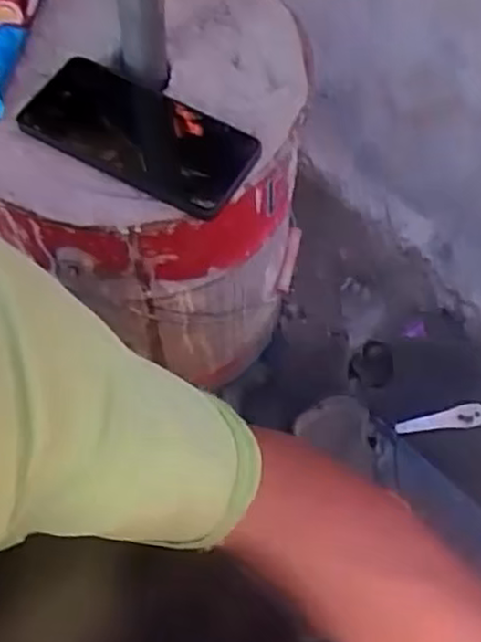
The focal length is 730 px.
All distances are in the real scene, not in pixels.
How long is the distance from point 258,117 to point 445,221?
0.37 metres

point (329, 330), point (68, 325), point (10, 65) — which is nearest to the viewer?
point (68, 325)

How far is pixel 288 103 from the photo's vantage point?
569 millimetres

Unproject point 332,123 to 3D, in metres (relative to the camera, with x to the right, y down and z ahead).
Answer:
(0.111, -0.236, 0.883)

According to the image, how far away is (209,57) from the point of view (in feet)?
1.99

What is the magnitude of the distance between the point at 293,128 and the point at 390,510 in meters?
0.29

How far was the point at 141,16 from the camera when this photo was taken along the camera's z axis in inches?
21.07

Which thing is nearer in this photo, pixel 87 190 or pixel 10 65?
pixel 87 190

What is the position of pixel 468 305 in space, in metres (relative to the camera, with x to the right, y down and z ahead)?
(0.267, -0.018, 0.845)

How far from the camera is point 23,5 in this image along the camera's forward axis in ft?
1.93

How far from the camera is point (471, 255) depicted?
85.2 centimetres

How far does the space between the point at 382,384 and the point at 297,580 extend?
0.46 metres

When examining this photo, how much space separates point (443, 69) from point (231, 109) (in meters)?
0.47

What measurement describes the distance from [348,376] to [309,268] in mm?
151

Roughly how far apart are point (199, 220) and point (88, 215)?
0.08m

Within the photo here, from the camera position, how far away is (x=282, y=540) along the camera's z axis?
42.5 centimetres

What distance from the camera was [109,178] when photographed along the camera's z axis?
0.53 metres

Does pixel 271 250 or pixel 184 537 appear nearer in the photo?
pixel 184 537

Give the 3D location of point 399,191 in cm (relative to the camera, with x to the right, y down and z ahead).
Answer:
(18.7, -15.1, 85.5)

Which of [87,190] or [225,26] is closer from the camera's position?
[87,190]

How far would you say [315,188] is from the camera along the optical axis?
0.88 metres

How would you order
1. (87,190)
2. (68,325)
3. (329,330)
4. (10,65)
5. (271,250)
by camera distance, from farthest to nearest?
(329,330) → (271,250) → (10,65) → (87,190) → (68,325)

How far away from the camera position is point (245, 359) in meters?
0.82
